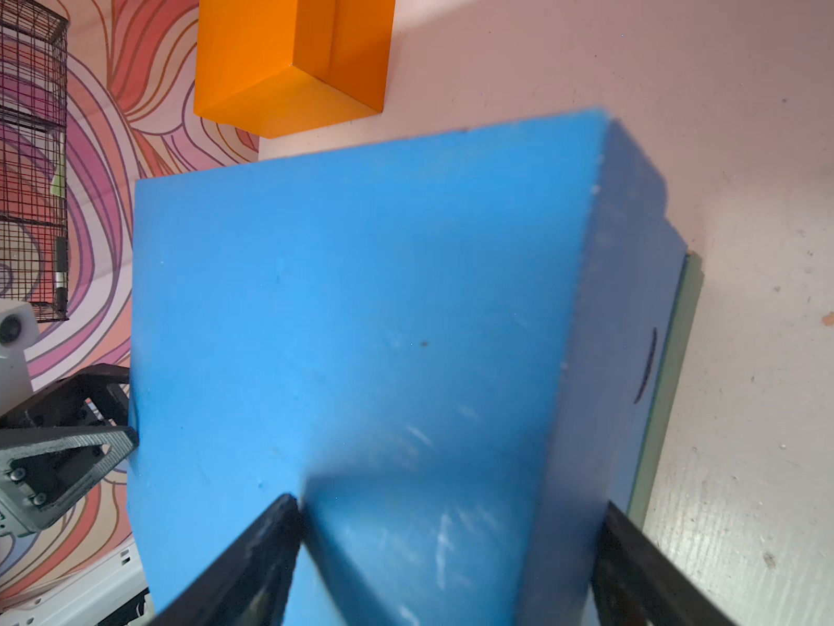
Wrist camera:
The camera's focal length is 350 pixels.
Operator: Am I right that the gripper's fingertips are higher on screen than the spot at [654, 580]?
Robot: Yes.
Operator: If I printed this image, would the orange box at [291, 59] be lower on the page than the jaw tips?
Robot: No.
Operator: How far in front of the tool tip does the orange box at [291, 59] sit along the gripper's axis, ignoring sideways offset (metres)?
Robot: Looks like 0.358 metres.
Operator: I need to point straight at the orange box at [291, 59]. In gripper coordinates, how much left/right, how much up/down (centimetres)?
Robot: Shift 15.9 centimetres to the left and 14.2 centimetres up.
